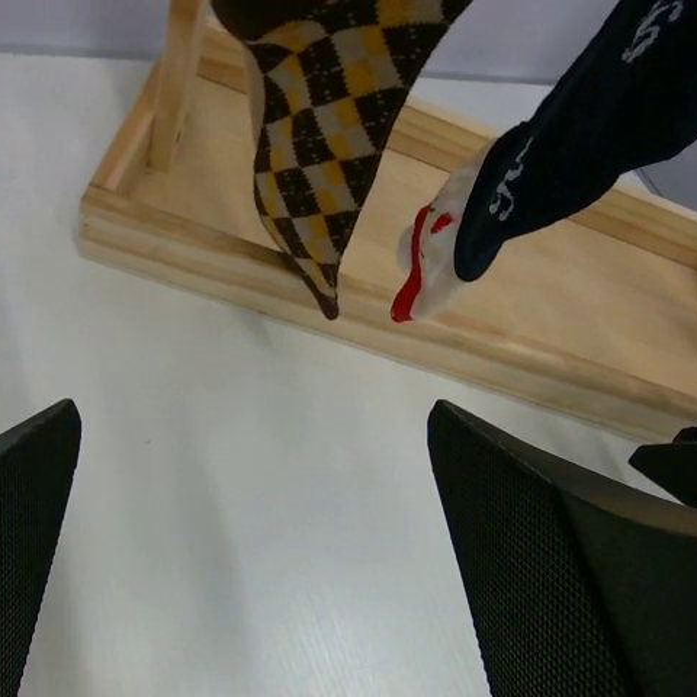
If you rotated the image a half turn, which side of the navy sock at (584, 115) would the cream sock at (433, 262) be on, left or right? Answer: right
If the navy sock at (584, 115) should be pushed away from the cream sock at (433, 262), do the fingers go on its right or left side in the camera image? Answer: left
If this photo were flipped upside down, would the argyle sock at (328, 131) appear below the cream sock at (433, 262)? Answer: yes
